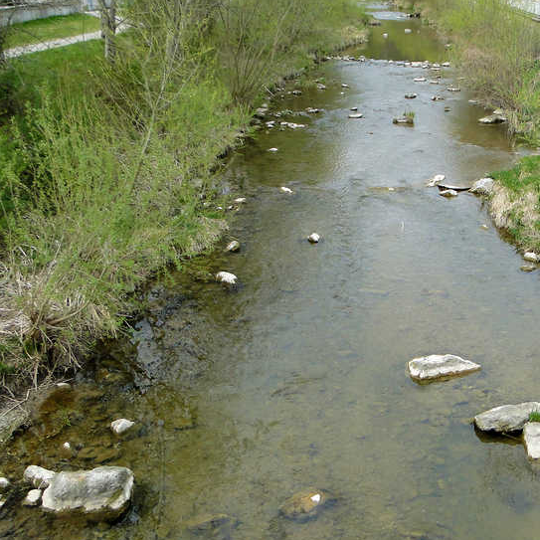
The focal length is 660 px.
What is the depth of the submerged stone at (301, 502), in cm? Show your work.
Edge pixels: (279, 510), (329, 498)
Physical span ≈ 38.6 cm
Span in the image = sqrt((329 - 279)^2 + (510 - 498)^2) = 51 px
Depth = focal length * physical span / span in the image = 660 * 38.6 / 51 = 499.5 cm
